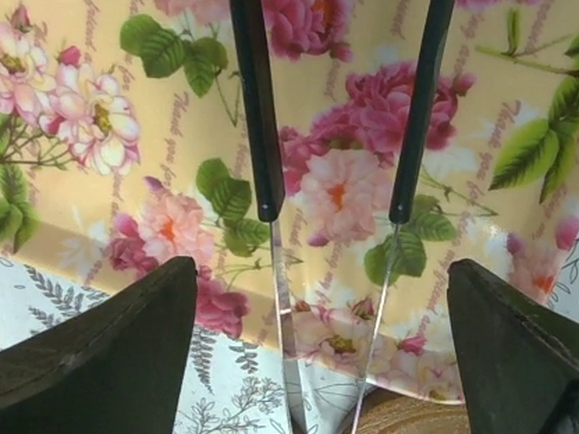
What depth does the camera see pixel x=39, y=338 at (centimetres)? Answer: 9.7 cm
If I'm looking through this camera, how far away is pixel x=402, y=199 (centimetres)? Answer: 17.6 cm
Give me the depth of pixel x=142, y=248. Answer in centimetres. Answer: 22.9 cm
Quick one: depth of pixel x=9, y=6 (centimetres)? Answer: 20.4 cm
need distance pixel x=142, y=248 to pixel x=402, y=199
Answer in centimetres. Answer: 10.4 cm
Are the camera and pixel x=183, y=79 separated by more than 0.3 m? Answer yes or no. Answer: No
